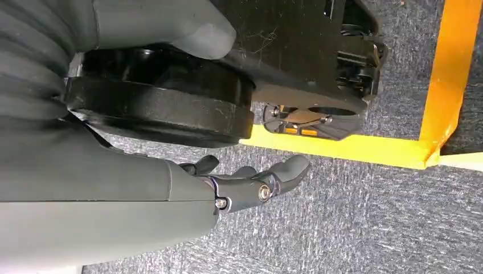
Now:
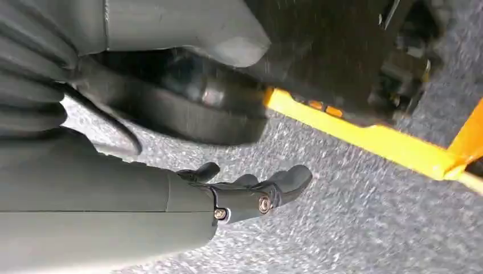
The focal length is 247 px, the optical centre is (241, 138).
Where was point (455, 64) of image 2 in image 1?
[397, 68]
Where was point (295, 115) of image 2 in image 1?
[274, 145]
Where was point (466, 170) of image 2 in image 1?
[441, 154]
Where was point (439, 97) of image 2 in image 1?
[394, 96]
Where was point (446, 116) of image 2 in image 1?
[406, 111]
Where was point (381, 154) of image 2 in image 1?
[363, 160]
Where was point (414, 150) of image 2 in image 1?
[391, 149]
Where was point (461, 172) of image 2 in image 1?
[438, 157]
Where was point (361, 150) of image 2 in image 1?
[345, 162]
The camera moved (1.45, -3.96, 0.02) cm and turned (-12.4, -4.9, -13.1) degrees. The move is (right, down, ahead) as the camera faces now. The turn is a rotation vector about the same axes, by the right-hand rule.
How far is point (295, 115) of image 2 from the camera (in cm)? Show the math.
Match in image 1: (274, 145)
Lens distortion: small
With the camera's turn undone = (274, 145) rotated by (12.4, 4.9, 13.1) degrees = (300, 101)
Disparity in y = 101 - 115 = -14 px
Pixels from centre = 101 - 138 = -37 px
Depth = (focal length * move down - pixels from centre * move ahead) / disparity = (247 * (-3.96) - (-37) * 0.02) / (-14) = (-978.12 - (-0.74)) / (-14) = -977.38 / (-14) = 69.8 cm
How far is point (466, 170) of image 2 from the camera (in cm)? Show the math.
Match in image 1: (441, 154)
Lens distortion: small
With the camera's turn undone = (441, 154) rotated by (12.4, 4.9, 13.1) degrees = (472, 151)
Disparity in y = 151 - 170 = -19 px
Pixels from centre = 151 - 138 = 13 px
Depth = (focal length * move down - pixels from centre * move ahead) / disparity = (247 * (-3.96) - 13 * 0.02) / (-19) = (-978.12 - 0.26) / (-19) = -978.38 / (-19) = 51.5 cm
